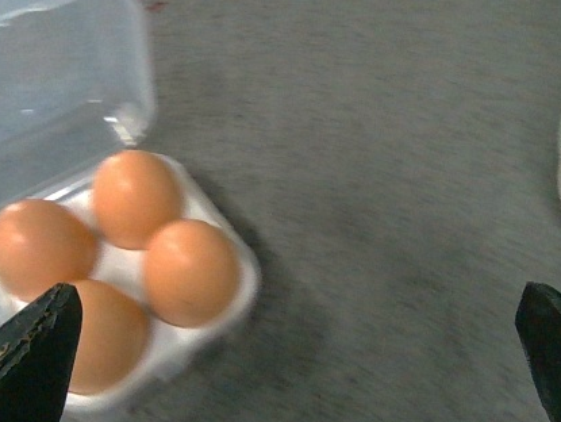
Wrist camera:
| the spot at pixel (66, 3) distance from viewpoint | 175 mm |
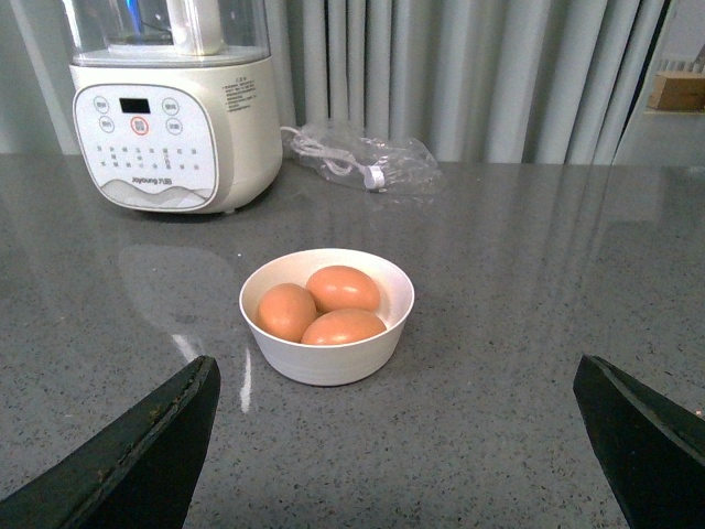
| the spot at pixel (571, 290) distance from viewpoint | 386 mm |
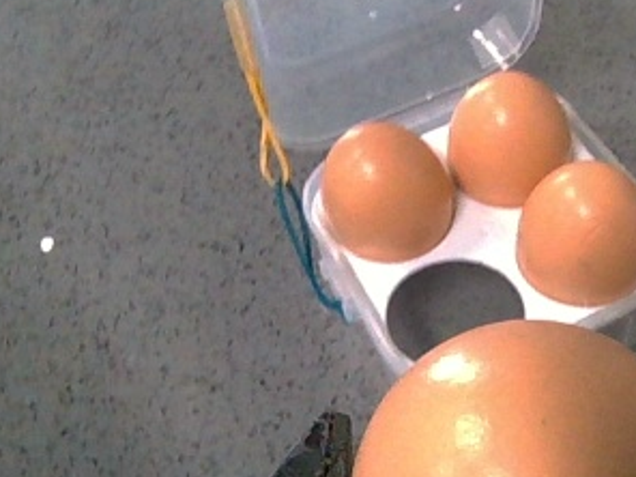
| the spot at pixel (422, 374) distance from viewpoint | 89 mm |
